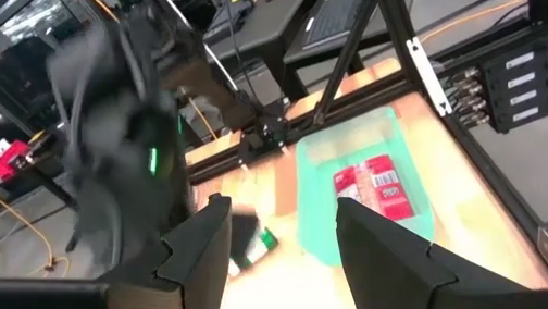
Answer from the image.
Operator: Which one's nearer, the tray @ <318, 185> or the spot at pixel <49, 234>?
A: the tray @ <318, 185> B: the spot at pixel <49, 234>
Robot: A: the tray @ <318, 185>
Operator: Is the spot at pixel <387, 180> out past 0.78m from the camera?
A: Yes B: No
Robot: B: No
Operator: Tell me the distance from the camera to the spot at pixel <451, 267>.
A: 0.13m B: 0.07m
Robot: B: 0.07m
Operator: the spot at pixel <30, 247> or the spot at pixel <407, 103> nearer to camera
A: the spot at pixel <30, 247> B: the spot at pixel <407, 103>
Robot: B: the spot at pixel <407, 103>
Operator: How much distance separates the camera from the spot at pixel <69, 0>?
A: 3.13m B: 4.80m C: 2.04m D: 7.35m
Robot: A: 3.13m
Operator: Depth to the spot at pixel <448, 36>, please.
A: 2.27m B: 3.61m
Robot: A: 2.27m
